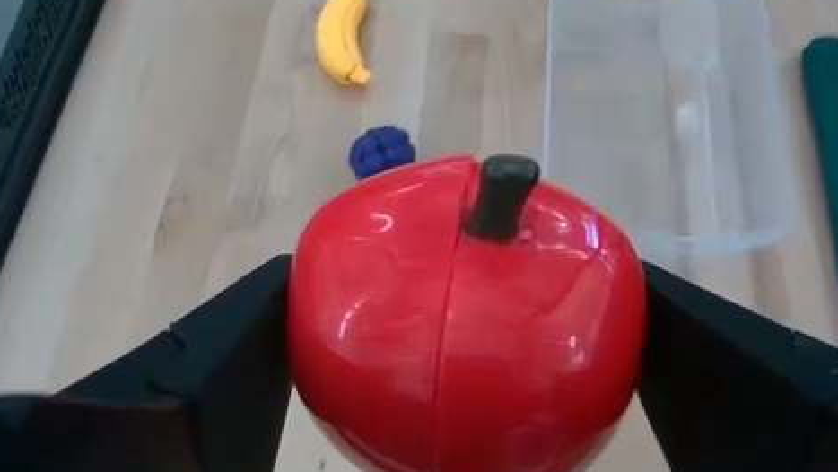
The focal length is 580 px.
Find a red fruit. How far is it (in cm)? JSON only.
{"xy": [463, 329], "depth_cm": 7.5}
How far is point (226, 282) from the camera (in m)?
0.412
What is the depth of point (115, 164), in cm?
45.6
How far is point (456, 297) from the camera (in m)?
0.077
